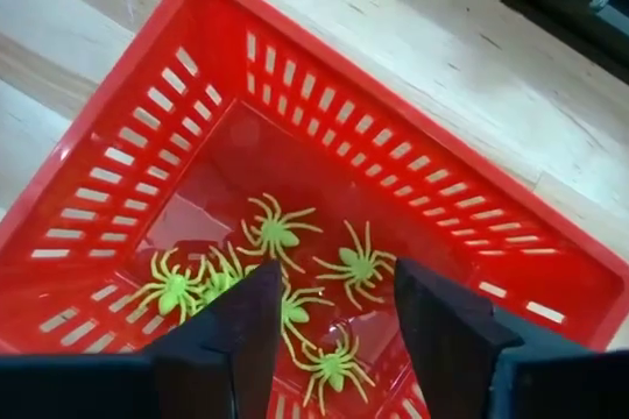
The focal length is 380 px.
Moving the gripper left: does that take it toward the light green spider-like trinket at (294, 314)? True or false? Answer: true
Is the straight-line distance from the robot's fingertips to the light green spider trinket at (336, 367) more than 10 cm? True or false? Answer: false
